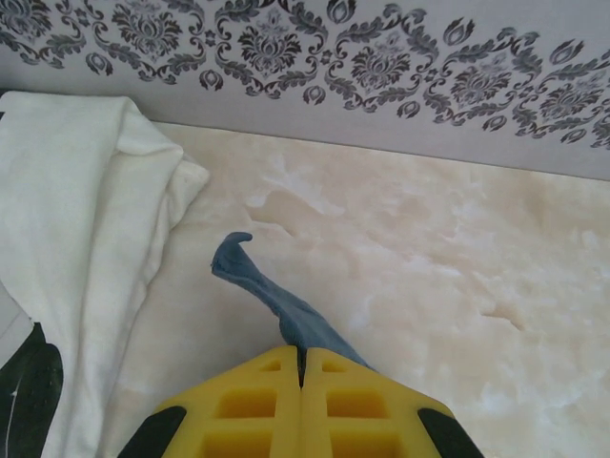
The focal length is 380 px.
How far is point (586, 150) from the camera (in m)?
0.263
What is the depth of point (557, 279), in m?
0.254
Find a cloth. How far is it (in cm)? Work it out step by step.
Position in the image: (96, 188)
Edges: (103, 97), (103, 419)
Span in pixels = 419 - 97 = 322 px
Actual span ≈ 16.6 cm
Distance from the camera = focal length * actual span / span in pixels = 380 * 16.6 / 322 = 19.6 cm
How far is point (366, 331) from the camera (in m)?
0.216
